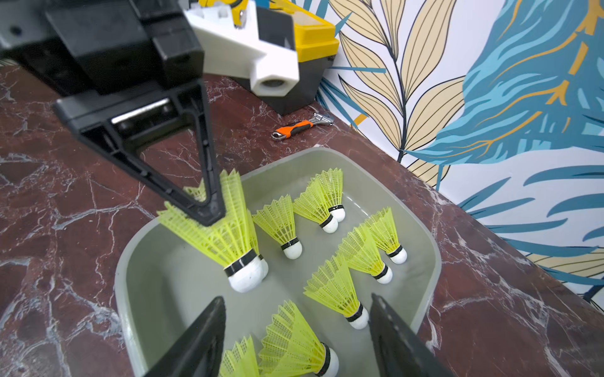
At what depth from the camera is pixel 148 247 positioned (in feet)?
0.735

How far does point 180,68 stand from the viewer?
103mm

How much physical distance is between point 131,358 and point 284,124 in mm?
448

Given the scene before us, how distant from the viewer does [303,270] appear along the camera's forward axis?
29.5 cm

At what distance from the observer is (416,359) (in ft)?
0.201

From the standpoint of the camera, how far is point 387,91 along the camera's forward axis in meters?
0.524

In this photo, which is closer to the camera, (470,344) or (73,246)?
(73,246)

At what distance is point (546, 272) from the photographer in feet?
1.486

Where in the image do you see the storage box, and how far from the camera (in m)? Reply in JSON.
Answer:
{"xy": [427, 291], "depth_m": 0.256}

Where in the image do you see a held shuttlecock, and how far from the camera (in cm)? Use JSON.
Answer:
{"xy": [229, 242], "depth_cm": 15.5}

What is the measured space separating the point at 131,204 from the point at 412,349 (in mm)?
351

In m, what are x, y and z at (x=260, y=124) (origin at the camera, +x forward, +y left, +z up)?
(0.486, 0.083, 0.131)

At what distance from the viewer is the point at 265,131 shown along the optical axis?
475mm

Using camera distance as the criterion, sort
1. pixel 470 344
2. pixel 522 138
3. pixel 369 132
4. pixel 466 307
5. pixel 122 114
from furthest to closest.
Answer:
pixel 369 132 → pixel 522 138 → pixel 466 307 → pixel 470 344 → pixel 122 114

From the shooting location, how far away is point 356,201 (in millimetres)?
393

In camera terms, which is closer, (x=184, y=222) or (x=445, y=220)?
(x=184, y=222)

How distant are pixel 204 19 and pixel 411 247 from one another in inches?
14.40

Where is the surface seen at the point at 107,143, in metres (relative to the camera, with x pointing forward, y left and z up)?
(0.106, 0.095, 0.020)

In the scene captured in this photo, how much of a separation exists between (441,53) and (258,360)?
57.9cm
